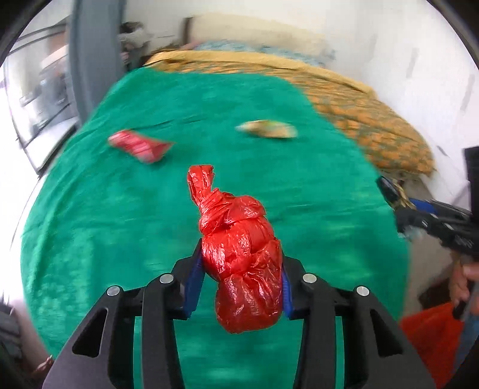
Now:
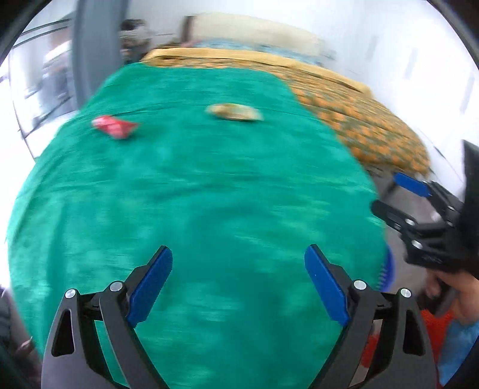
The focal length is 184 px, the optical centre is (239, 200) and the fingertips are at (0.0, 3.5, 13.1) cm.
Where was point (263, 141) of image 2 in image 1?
[305, 163]
